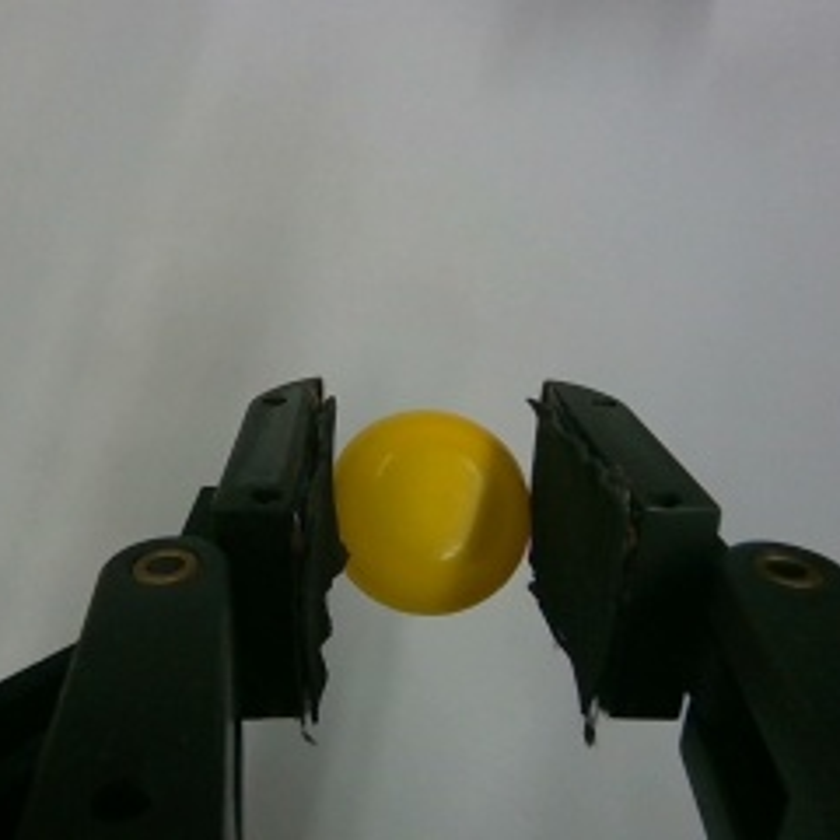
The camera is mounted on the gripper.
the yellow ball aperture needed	2.3 centimeters
